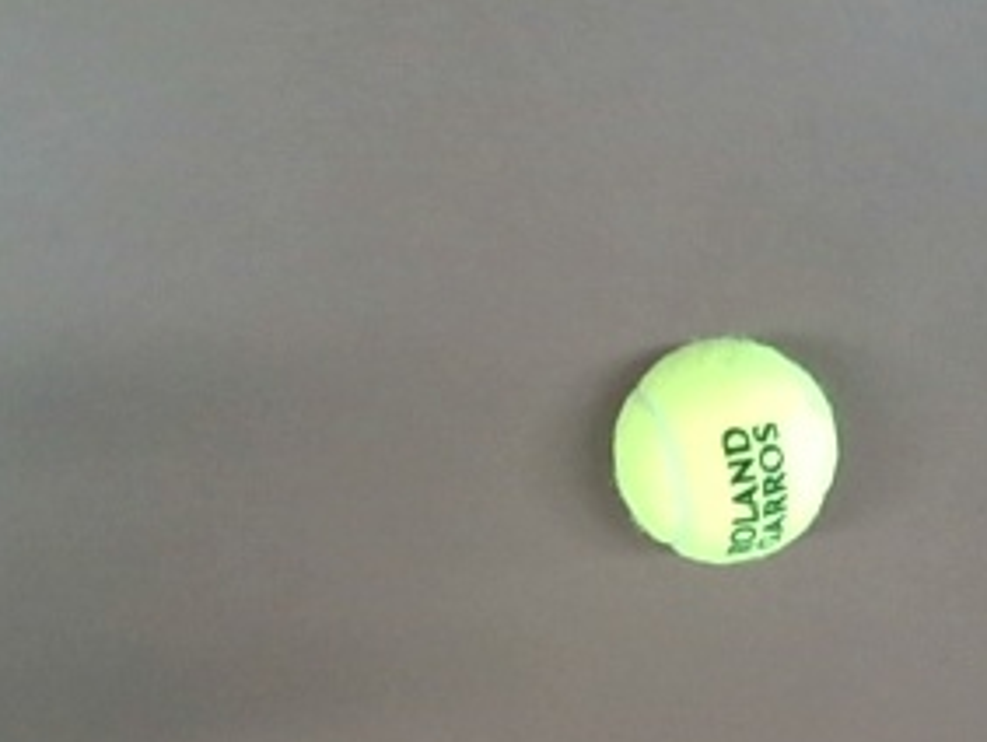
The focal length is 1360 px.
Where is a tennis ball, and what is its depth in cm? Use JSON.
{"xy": [729, 449], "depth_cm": 38.9}
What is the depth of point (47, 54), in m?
0.417
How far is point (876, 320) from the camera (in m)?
0.437
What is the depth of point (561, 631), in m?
0.472
